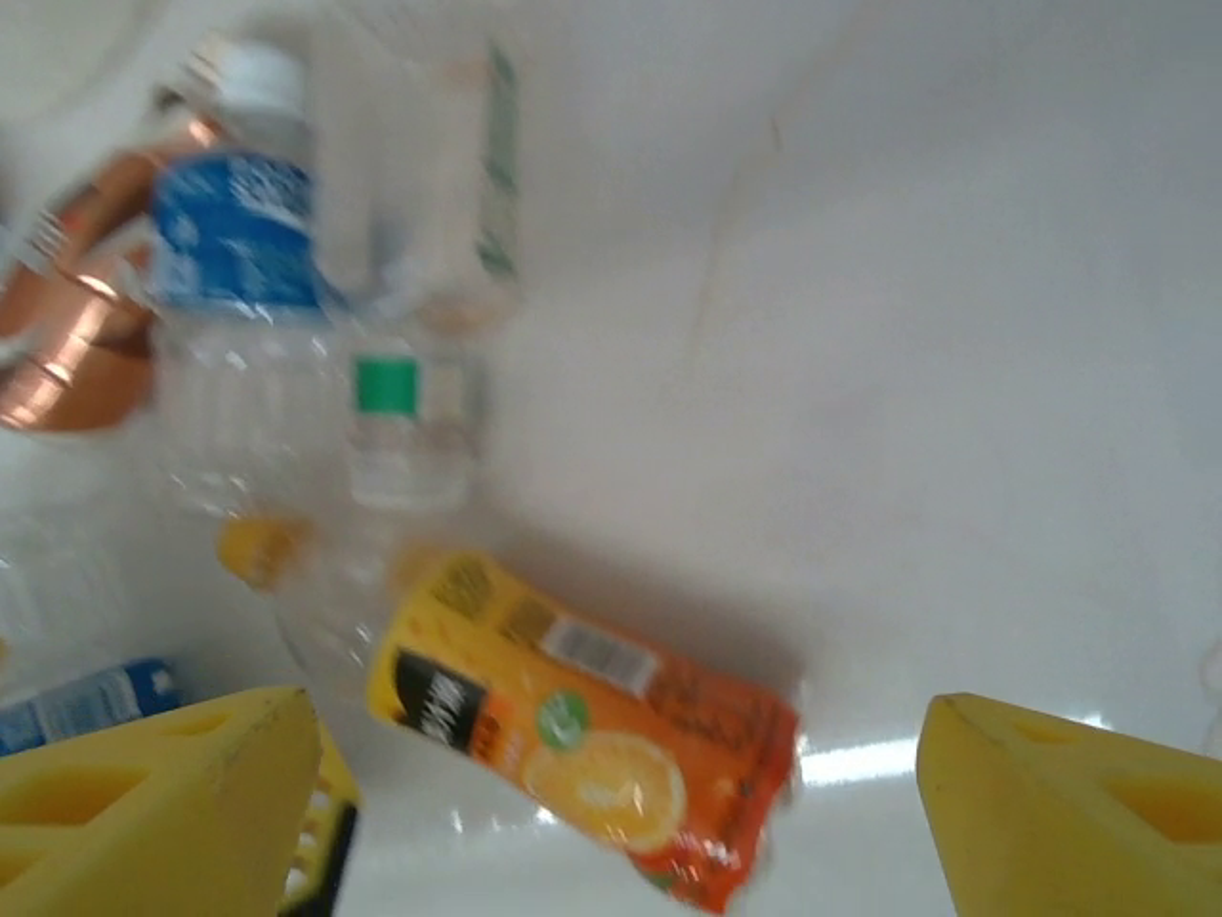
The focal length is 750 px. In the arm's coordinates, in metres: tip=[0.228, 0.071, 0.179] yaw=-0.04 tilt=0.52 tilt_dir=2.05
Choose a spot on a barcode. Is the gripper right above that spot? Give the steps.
Barcode: at (575, 644)
Going straight down, the gripper lands at: (750, 549)
Error right in the image: about -0.048 m
Error up in the image: about -0.026 m
Image right, in the arm's axes = (cos(yaw), sin(yaw)) = (cos(-0.04), sin(-0.04)) = (0.999, -0.040)
Image up, in the arm's axes = (-sin(yaw), cos(yaw)) = (0.040, 0.999)
Move = error right * image right + error up * image up = -0.048 * (0.999, -0.040) + (-0.026) * (0.040, 0.999) = (-0.049, -0.024) m
New position = tip + move = (0.228, 0.071) + (-0.049, -0.024) = (0.179, 0.047) m
Length of the move = sqrt((-0.049)^2 + (-0.024)^2) = 0.055 m
Lined up (within 0.02 m)? 0.055 >= 0.02, so no
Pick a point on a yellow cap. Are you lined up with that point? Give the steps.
Yellow cap: at (256, 545)
Going straight down, the gripper lands at: (750, 549)
Error right in the image: about -0.164 m
Error up in the image: about -0.001 m
Image right, in the arm's axes = (cos(yaw), sin(yaw)) = (cos(-0.04), sin(-0.04)) = (0.999, -0.040)
Image up, in the arm's axes = (-sin(yaw), cos(yaw)) = (0.040, 0.999)
Move = error right * image right + error up * image up = -0.164 * (0.999, -0.040) + (-0.001) * (0.040, 0.999) = (-0.164, 0.006) m
New position = tip + move = (0.228, 0.071) + (-0.164, 0.006) = (0.064, 0.077) m
Length of the move = sqrt((-0.164)^2 + 0.006^2) = 0.164 m
Lined up (within 0.02 m)? 0.164 >= 0.02, so no
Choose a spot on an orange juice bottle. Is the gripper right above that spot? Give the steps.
Orange juice bottle: at (655, 753)
Going straight down, the gripper lands at: (750, 549)
Error right in the image: about -0.020 m
Error up in the image: about -0.051 m
Image right, in the arm's axes = (cos(yaw), sin(yaw)) = (cos(-0.04), sin(-0.04)) = (0.999, -0.040)
Image up, in the arm's axes = (-sin(yaw), cos(yaw)) = (0.040, 0.999)
Move = error right * image right + error up * image up = -0.020 * (0.999, -0.040) + (-0.051) * (0.040, 0.999) = (-0.022, -0.050) m
New position = tip + move = (0.228, 0.071) + (-0.022, -0.050) = (0.206, 0.021) m
Length of the move = sqrt((-0.022)^2 + (-0.050)^2) = 0.055 m
Lined up (within 0.02 m)? 0.055 >= 0.02, so no
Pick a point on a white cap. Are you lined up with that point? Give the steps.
White cap: at (260, 77)
Going straight down, the gripper lands at: (750, 549)
Error right in the image: about -0.160 m
Error up in the image: about 0.159 m
Image right, in the arm's axes = (cos(yaw), sin(yaw)) = (cos(-0.04), sin(-0.04)) = (0.999, -0.040)
Image up, in the arm's axes = (-sin(yaw), cos(yaw)) = (0.040, 0.999)
Move = error right * image right + error up * image up = -0.160 * (0.999, -0.040) + 0.159 * (0.040, 0.999) = (-0.153, 0.165) m
New position = tip + move = (0.228, 0.071) + (-0.153, 0.165) = (0.075, 0.236) m
Length of the move = sqrt((-0.153)^2 + 0.165^2) = 0.225 m
Lined up (within 0.02 m)? 0.225 >= 0.02, so no
